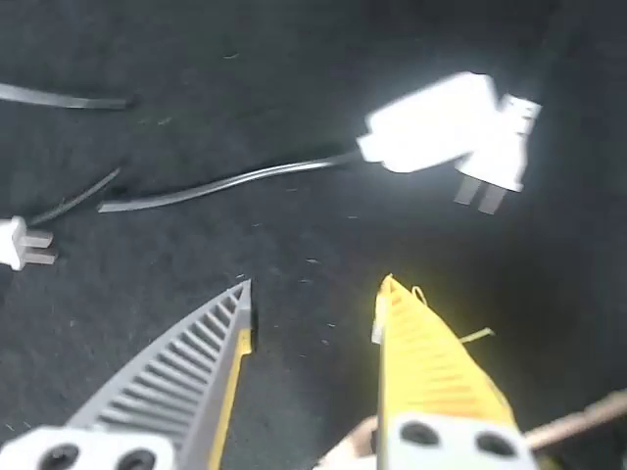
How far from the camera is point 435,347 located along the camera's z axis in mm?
98

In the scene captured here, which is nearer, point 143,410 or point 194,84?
point 143,410

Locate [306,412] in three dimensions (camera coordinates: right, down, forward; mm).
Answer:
(2, 102, 247)

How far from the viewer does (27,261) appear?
0.226 metres

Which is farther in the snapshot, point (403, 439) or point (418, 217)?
point (418, 217)

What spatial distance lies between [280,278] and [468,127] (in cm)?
11.4

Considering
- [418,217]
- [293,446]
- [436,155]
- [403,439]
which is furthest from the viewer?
[293,446]

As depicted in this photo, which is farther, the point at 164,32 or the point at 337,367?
the point at 337,367

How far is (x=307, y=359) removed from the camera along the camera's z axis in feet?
0.787

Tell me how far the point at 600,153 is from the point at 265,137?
0.160 m

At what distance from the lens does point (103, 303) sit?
0.774 ft

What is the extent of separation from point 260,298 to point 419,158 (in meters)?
0.106

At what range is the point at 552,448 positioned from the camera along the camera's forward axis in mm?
246

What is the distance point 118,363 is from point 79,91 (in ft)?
0.467

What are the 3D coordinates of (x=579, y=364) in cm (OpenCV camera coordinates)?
(14.7, 7.2, 23.6)

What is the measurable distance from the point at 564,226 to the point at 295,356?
0.499 feet

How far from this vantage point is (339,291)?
9.11 inches

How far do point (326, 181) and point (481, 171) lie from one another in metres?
0.075

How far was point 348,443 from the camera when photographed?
9.77 inches

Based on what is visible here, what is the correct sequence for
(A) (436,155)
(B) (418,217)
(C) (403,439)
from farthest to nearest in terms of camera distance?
(B) (418,217) → (A) (436,155) → (C) (403,439)

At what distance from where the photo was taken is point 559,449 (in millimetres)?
246

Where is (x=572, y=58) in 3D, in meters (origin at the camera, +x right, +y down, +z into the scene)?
(0.125, -0.078, 0.206)

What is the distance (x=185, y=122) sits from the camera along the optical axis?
0.214 meters
